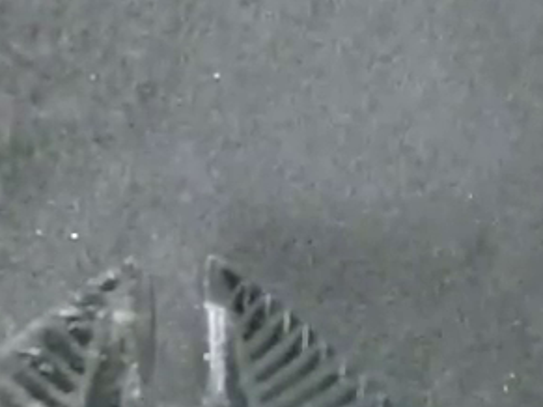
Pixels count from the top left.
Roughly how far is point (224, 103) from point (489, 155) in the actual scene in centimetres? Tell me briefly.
Just about 5.4 cm.
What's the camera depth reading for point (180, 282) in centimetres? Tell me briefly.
15.6 cm, roughly.
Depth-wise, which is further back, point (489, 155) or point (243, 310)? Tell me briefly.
Point (489, 155) sits farther back.
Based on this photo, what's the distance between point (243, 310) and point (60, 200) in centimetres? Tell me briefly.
It's about 4.6 cm.
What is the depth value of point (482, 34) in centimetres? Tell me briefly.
16.4 cm.
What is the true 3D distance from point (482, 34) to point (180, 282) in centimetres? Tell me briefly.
Approximately 7.5 cm.
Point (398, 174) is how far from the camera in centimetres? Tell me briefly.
It's roughly 16.4 cm from the lens.
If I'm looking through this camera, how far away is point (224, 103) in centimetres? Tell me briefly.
15.3 cm.
